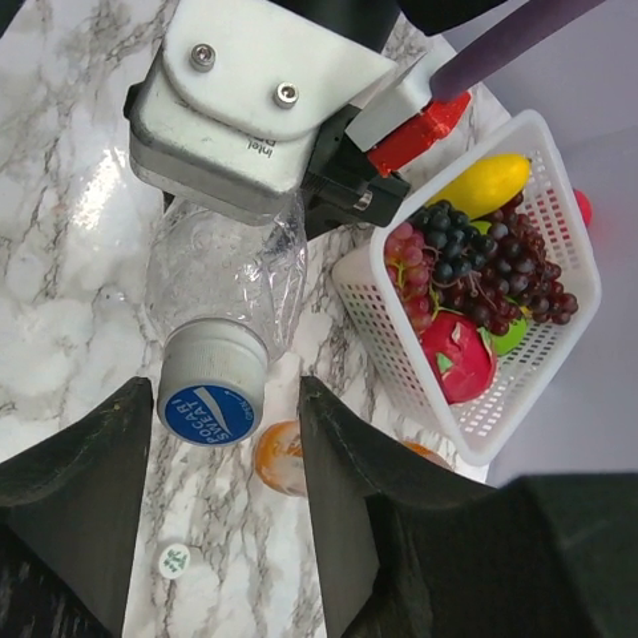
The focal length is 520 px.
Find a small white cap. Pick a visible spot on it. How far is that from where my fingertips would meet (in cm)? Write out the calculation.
Where the fingertips would meet: pixel (224, 391), depth ≈ 14.9 cm
Small white cap: pixel (172, 560), depth ≈ 42.7 cm
Forward = object depth − fingertip depth = 42.7 − 14.9 = 27.8 cm
Right of the fingertips ≈ -5.4 cm
Down from the fingertips ≈ 17.6 cm
Total distance = √(forward² + right² + down²) = √(27.8² + (-5.4)² + 17.6²) = 33.3 cm
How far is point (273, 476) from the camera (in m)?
0.456
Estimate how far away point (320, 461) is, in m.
0.104
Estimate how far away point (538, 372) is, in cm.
57.5
